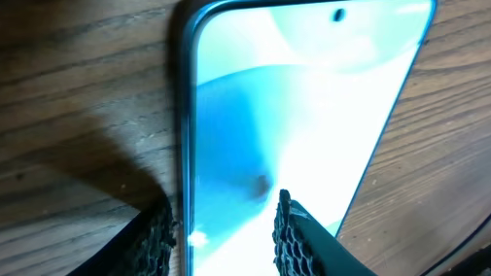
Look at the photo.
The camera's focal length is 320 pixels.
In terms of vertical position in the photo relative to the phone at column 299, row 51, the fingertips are further down.
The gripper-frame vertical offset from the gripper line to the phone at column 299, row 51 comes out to 0.05 metres up.
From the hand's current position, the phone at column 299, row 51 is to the right.
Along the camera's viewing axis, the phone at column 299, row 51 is 0.08 metres out.
